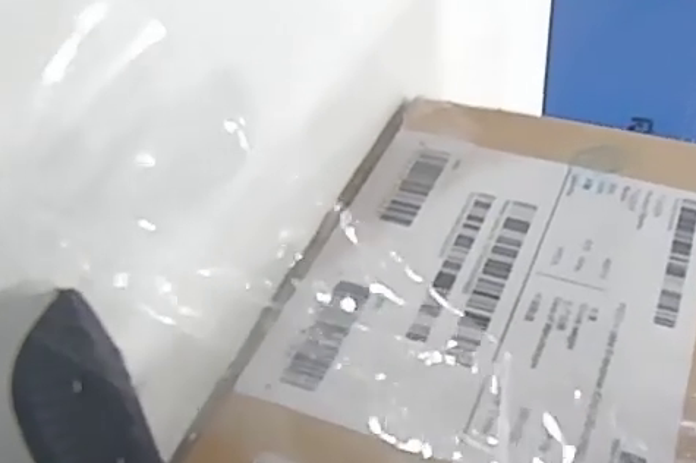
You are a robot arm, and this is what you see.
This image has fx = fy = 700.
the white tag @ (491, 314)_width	3.8 inches.
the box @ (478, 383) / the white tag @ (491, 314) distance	0.8 inches.
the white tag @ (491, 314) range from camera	6.7 inches.
